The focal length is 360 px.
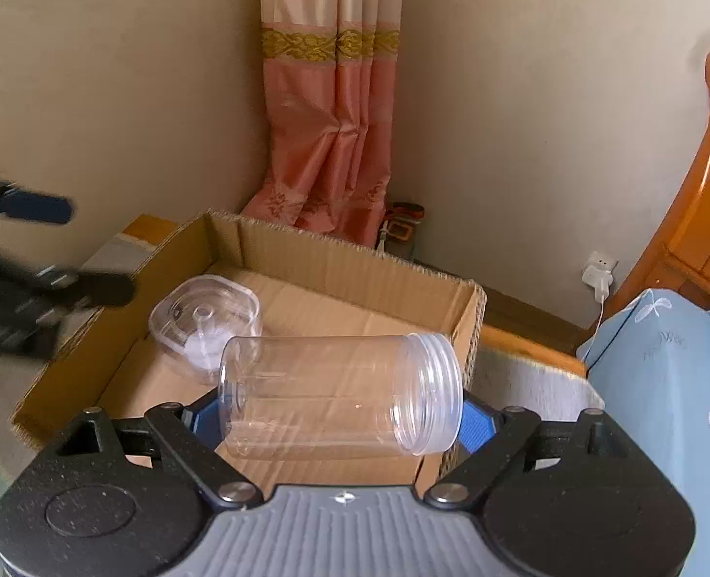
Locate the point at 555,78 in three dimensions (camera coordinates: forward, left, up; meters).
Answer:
(0.610, -0.448, 0.471)

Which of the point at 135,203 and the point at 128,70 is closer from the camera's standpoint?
the point at 128,70

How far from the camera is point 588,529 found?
0.125ft

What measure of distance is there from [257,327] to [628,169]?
0.891 metres

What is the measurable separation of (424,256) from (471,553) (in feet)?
3.491

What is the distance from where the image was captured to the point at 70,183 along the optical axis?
0.327m

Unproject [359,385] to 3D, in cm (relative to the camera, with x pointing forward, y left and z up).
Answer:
(11.5, -0.2, -3.2)

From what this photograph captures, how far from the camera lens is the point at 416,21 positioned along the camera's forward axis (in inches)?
25.53

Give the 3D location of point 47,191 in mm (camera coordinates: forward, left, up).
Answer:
(297, 361, 120)

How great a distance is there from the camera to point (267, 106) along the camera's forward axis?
0.601m

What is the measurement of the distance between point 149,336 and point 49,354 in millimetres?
181

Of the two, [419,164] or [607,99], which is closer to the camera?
[607,99]

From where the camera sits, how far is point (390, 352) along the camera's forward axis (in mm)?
122

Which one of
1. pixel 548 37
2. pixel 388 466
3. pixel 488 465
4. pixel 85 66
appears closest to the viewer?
pixel 488 465

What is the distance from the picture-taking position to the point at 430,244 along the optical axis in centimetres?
103.9

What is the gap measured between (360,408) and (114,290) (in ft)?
0.383

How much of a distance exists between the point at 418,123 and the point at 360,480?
0.827m

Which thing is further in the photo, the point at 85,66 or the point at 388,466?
the point at 85,66

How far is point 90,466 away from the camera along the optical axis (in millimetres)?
51

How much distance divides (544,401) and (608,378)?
1.802 ft

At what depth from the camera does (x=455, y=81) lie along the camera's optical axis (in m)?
0.717

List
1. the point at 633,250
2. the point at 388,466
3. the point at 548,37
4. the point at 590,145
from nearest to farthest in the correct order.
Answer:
the point at 388,466, the point at 548,37, the point at 590,145, the point at 633,250

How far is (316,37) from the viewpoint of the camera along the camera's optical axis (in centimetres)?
45.3
